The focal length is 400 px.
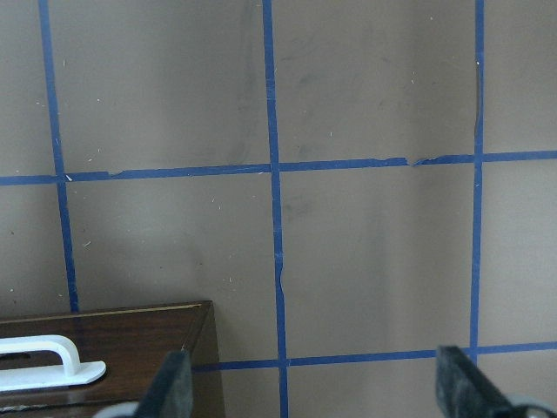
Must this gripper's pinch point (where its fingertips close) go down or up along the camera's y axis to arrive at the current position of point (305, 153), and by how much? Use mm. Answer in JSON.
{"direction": "up", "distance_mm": 123}

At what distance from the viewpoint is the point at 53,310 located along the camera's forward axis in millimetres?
477

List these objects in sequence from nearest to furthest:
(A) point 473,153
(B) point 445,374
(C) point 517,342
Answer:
(B) point 445,374
(A) point 473,153
(C) point 517,342

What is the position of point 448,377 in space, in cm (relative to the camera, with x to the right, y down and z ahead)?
(5.6, 5.5, 13.3)

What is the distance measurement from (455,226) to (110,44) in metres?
0.44

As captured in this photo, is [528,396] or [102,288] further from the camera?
[528,396]

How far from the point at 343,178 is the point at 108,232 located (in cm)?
27.9

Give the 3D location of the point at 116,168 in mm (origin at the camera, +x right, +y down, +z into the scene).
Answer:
(-185, -48, 458)

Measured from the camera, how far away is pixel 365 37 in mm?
449

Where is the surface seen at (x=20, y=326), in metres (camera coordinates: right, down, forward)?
(-0.289, 0.130, 0.448)

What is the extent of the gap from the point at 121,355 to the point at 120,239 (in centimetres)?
14.4

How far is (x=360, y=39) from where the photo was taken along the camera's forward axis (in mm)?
449

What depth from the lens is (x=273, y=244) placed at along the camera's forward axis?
0.47 m

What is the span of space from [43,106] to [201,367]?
35.0 cm

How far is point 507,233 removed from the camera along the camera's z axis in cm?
48.3

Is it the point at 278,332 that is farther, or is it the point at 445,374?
the point at 278,332

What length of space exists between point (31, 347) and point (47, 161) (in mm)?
210

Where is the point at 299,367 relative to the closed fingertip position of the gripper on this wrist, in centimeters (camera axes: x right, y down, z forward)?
(1.3, 13.4, 33.6)

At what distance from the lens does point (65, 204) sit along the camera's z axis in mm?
462

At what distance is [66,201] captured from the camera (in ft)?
1.51

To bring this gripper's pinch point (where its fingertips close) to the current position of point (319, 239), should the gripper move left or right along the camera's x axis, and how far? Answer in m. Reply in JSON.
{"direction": "right", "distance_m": 0.035}

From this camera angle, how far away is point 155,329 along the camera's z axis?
42.0 cm

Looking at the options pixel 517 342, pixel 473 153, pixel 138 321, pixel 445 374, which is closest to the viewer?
pixel 445 374

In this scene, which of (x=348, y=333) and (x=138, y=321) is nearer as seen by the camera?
(x=138, y=321)

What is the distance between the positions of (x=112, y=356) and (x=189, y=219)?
164 mm

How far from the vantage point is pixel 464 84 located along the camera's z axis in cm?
45.9

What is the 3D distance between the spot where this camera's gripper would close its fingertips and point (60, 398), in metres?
0.26
